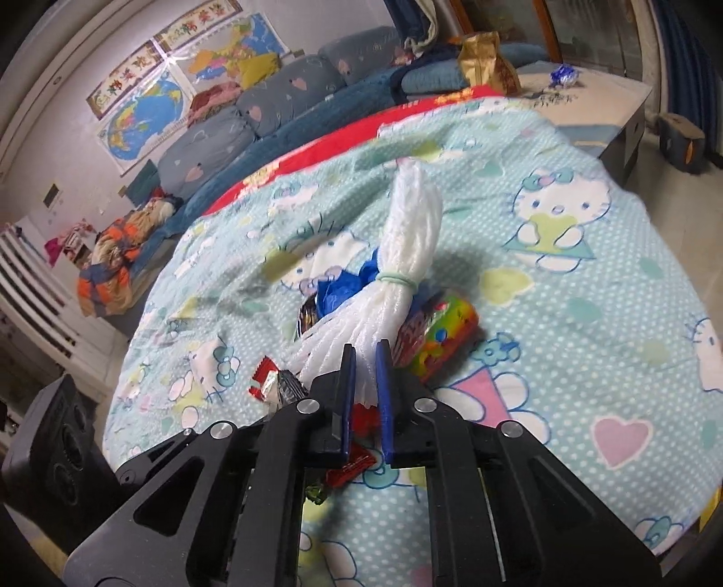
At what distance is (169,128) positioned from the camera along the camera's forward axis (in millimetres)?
1877

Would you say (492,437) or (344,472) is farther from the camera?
(344,472)

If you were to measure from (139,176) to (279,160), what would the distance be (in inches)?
97.29

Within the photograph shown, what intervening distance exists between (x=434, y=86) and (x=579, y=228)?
1.713m

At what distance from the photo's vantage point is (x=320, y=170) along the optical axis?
1.216 feet

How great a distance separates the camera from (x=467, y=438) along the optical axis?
0.062 metres

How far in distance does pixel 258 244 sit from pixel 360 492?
30.3 centimetres

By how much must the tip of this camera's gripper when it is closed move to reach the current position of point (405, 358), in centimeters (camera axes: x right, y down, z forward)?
(2.2, 0.0, 1.0)

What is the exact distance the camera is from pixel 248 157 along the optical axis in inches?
67.74

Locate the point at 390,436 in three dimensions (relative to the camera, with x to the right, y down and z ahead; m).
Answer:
(0.008, 0.041, 0.069)

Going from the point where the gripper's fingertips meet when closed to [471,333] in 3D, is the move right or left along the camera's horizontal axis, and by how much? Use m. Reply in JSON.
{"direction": "right", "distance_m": 0.065}

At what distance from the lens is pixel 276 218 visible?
35.0cm

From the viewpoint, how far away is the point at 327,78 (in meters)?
2.032

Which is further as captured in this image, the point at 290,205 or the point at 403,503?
the point at 290,205

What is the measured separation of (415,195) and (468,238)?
72 millimetres

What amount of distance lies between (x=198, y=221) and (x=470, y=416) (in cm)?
71.9

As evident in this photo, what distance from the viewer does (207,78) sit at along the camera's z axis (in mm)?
1782

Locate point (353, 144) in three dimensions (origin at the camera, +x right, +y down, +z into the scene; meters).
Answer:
(-0.014, -0.259, 0.456)

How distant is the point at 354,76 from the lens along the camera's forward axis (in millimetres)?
2097

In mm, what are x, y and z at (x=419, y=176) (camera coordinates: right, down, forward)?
(35, -66, 155)

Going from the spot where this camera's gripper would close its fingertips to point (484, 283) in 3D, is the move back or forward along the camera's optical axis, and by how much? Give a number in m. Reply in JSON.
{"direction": "forward", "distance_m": 0.043}

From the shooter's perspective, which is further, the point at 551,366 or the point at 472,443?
the point at 551,366

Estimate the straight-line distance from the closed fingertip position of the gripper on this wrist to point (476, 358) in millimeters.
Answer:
66

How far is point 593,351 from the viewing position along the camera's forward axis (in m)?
0.110

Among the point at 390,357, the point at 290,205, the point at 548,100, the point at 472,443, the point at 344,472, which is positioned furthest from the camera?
the point at 548,100

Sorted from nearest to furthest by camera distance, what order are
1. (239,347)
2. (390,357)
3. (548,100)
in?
(390,357) → (239,347) → (548,100)

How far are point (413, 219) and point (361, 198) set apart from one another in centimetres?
15.0
